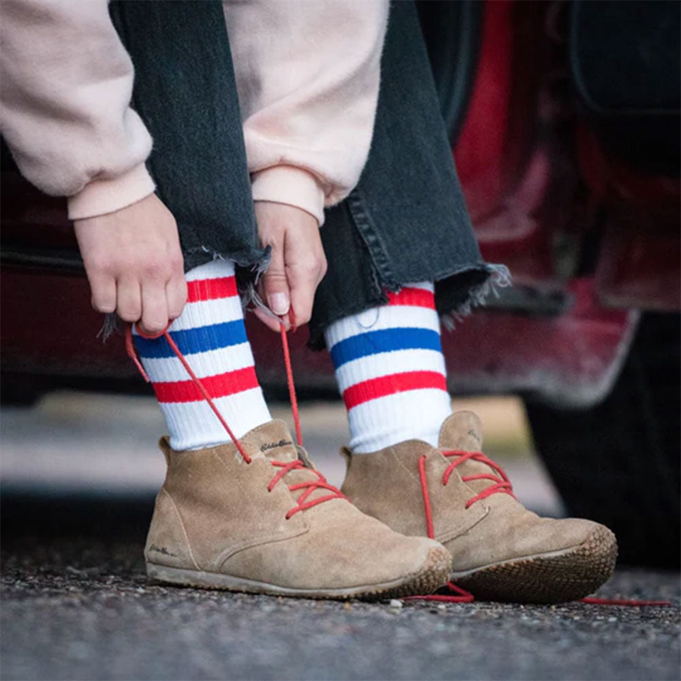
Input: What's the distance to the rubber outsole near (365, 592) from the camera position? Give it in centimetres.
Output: 160.4 cm
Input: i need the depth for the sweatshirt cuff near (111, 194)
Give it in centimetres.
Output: 160.2 cm
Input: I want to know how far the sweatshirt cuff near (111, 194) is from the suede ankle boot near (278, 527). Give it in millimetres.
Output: 318 mm
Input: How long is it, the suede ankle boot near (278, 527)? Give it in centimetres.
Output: 25.9 cm
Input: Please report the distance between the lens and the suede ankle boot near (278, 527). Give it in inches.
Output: 65.1 in
